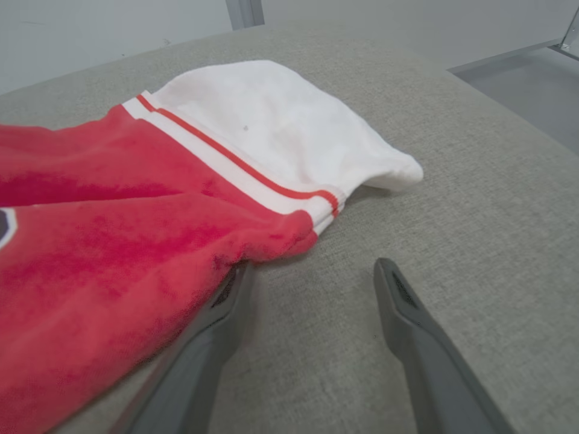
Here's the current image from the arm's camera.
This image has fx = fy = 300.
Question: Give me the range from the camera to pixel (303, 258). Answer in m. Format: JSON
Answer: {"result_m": 0.124}

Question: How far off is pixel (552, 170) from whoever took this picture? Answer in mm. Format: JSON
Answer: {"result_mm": 155}

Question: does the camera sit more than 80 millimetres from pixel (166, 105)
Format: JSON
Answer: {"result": true}

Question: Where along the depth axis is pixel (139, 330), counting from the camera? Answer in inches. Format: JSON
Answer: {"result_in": 3.7}

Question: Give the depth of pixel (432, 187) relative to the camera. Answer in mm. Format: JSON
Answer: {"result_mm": 146}

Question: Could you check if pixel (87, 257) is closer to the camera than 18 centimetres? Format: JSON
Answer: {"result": true}

